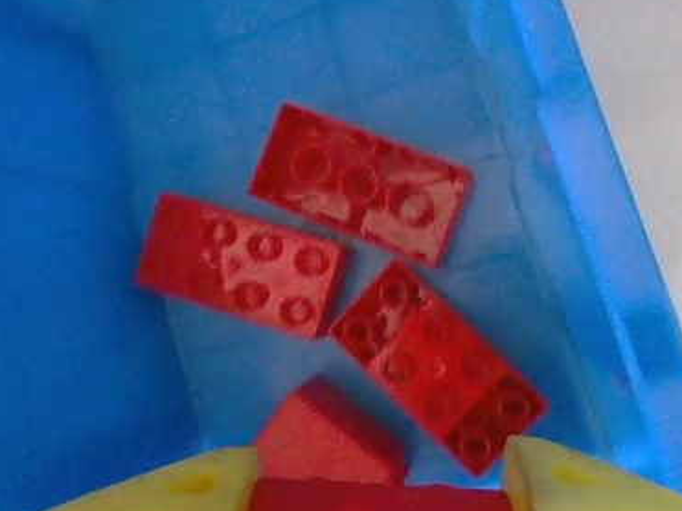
| the spot at column 260, row 39 camera range | 25.2 centimetres |
| the spot at column 429, row 217 range from camera | 21.8 centimetres |
| farther from viewpoint the spot at column 622, row 493 vs the spot at column 480, row 460 | the spot at column 480, row 460 |
